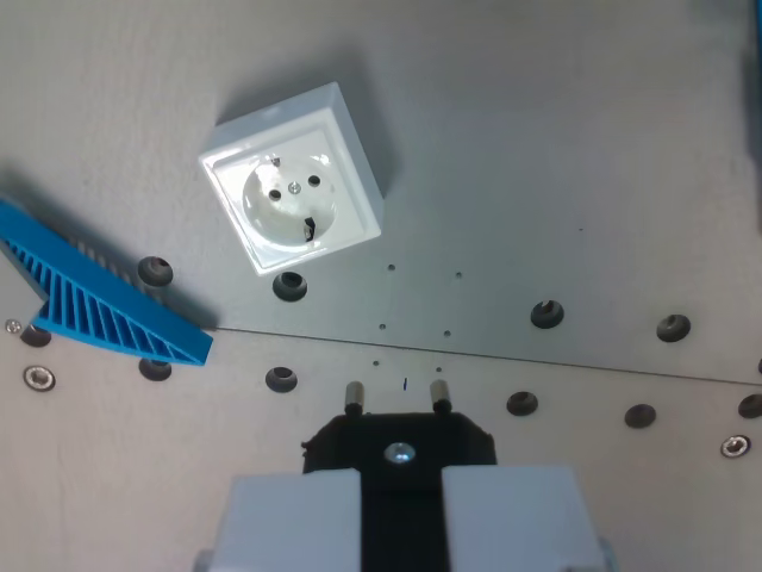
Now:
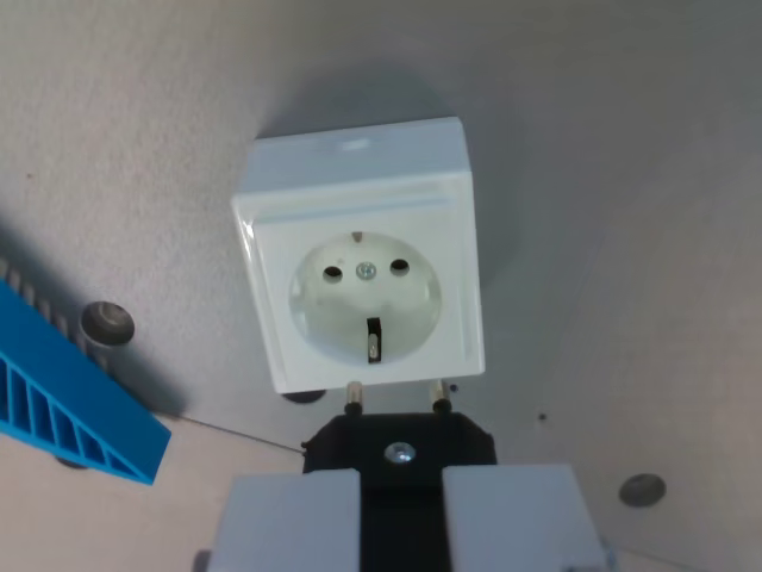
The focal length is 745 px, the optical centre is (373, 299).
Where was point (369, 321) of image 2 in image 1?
[306, 220]
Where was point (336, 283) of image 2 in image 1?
[279, 200]
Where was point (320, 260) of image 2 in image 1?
[263, 186]
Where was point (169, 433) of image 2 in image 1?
[211, 338]
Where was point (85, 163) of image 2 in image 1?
[117, 167]
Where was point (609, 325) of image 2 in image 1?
[479, 198]
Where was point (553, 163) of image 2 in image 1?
[404, 96]
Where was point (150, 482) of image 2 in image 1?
[202, 364]
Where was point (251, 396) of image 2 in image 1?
[259, 303]
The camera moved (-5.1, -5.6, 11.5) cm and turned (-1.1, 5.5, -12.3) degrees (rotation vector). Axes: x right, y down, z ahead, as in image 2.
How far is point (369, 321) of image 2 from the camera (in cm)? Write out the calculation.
In image 1: (306, 220)
Lens distortion: small
Corrected for the turn = (306, 220) rotated by (1.1, -5.5, 12.3) degrees = (254, 184)
Shift in y = 184 − 321 = -137 px
Pixels from centre = 184 − 299 = -115 px
Depth = (focal length × move down − pixels from centre × move ahead) / shift = (745 × (-5.6) − (-115) × 11.5) / (-137) = (-4172 − (-1322.5)) / (-137) = -2849.5 / (-137) = 20.8 cm
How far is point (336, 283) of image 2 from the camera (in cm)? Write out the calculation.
In image 1: (279, 200)
Lens distortion: small
Corrected for the turn = (279, 200) rotated by (1.1, -5.5, 12.3) degrees = (231, 158)
Shift in y = 158 − 283 = -125 px
Pixels from centre = 158 − 299 = -141 px
Depth = (focal length × move down − pixels from centre × move ahead) / shift = (745 × (-5.6) − (-141) × 11.5) / (-125) = (-4172 − (-1621.5)) / (-125) = -2550.5 / (-125) = 20.4 cm
